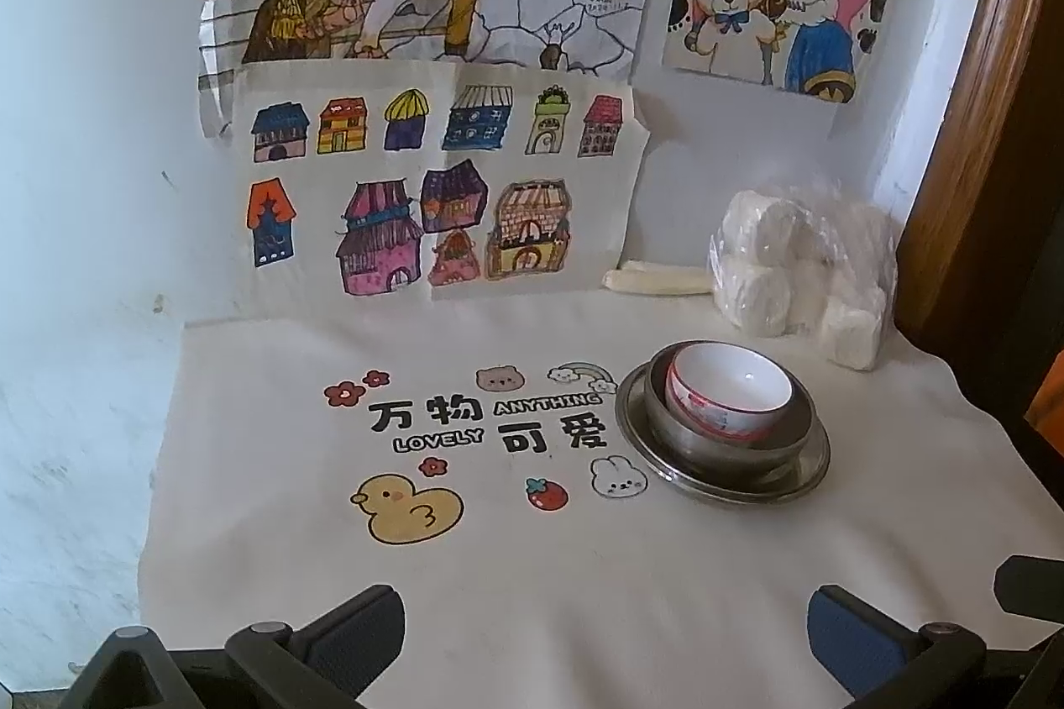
To get the plastic bag seen at <801, 261> out of the picture by the longest sideways route, do I slide it left or right?
left
Would a photo of the white bowl seen at <731, 390> taken from the same distance as one of the plastic bag seen at <801, 261> show it smaller?
yes
Looking at this photo directly, which side of the picture is the smaller metal plate seen at <792, 481> on, right or left?
right
For someone looking through this camera's viewfinder, is the steel bowl seen at <713, 458> on their right or left?
right
Suppose someone pokes the smaller metal plate seen at <792, 481> so it slides right in the picture; does it go away from the centre or toward the centre of the frame?
away from the centre
